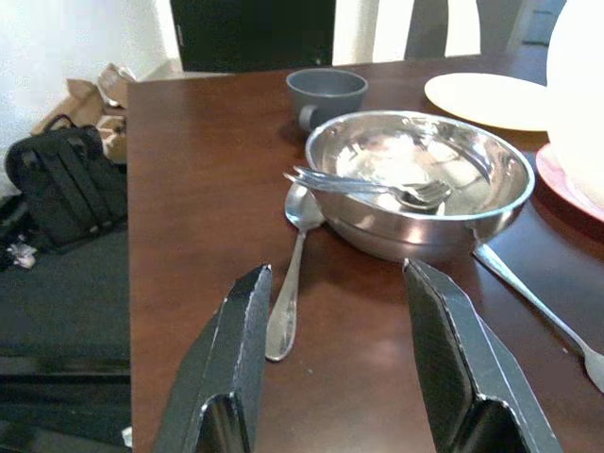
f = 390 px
**what is distance between the steel bowl @ (394, 234) and the spoon @ (289, 303)
Measure in cm.**
About 8.6 cm

**depth check: the spoon @ (289, 303) beyond the spot at (220, 214)? Yes or no?**
No

**Determine the distance from the spot at (151, 206) to the spot at (325, 308). Measure in cm.**
About 19.9 cm

**Distance of the steel bowl @ (394, 234) from the lens? Measure in cm.**
About 25.6 cm

**How far back from the lens is the spot at (283, 157)? Measure in cm.**
About 43.2 cm

**how far is it the spot at (578, 55) to the spot at (92, 233)
Measure in cm.**
About 119.0 cm

**Which is closer: the spot at (151, 206), the spot at (124, 73)?**
The spot at (151, 206)

